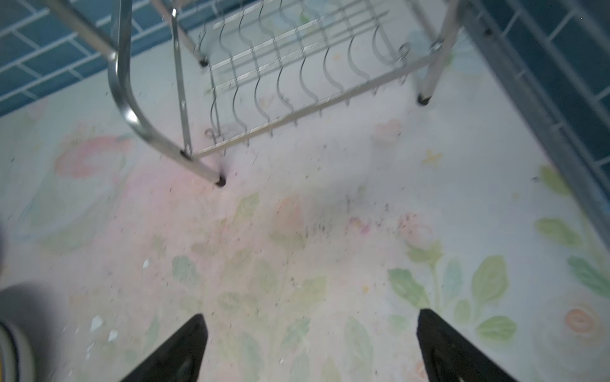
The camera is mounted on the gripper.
Relative to the gripper, the rack located at (264, 83) is on the left.
Looking down the gripper's axis, the fingertips are behind the rack located at (264, 83) by 33.9 centimetres.
In the wrist view, the vertical jog that puts the tool tip in line with the rack located at (264, 83) is 8.7 centimetres up.
